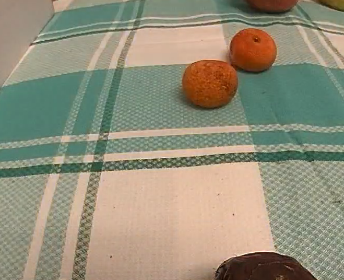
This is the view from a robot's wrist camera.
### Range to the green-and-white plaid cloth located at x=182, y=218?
0.13 metres.

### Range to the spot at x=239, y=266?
0.09 metres.

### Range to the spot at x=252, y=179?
0.14 metres.

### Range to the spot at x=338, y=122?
0.17 metres.

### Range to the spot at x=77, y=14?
0.34 metres.

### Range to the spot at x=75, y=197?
0.15 metres.

